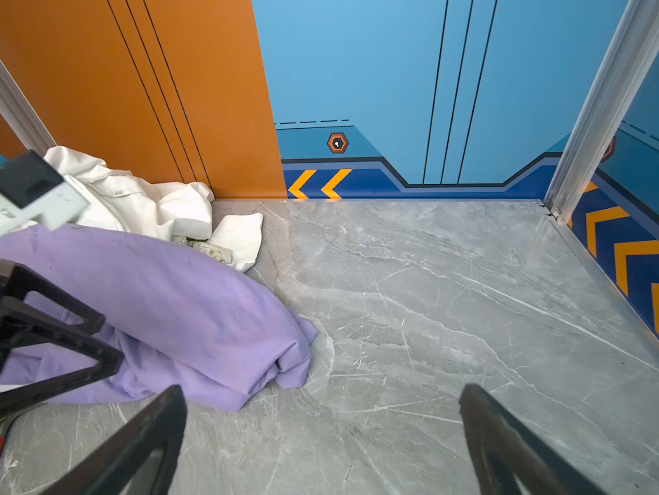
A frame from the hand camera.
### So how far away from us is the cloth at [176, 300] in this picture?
35.5 centimeters

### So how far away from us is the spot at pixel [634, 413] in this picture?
29.4 centimeters

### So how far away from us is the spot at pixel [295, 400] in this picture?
32.7 centimeters

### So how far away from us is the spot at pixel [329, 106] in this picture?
55.0 centimeters

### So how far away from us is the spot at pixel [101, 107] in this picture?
61.4 centimeters

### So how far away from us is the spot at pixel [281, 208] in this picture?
62.6 centimeters

